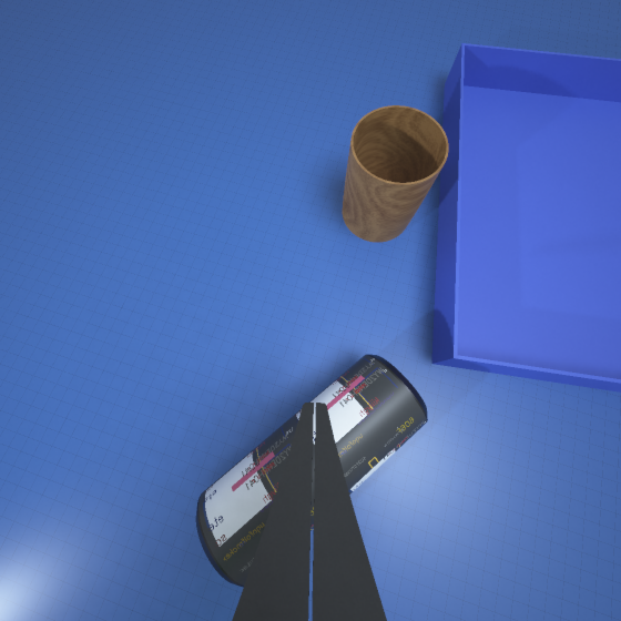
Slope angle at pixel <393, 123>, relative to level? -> 90°.
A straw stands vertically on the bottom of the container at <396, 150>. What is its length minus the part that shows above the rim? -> 6.6 cm.
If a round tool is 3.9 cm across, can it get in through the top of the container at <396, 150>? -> Yes.
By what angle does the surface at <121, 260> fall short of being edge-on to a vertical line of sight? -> 90°.
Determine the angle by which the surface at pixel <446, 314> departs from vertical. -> 0°.
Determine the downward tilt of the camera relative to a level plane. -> 74°.
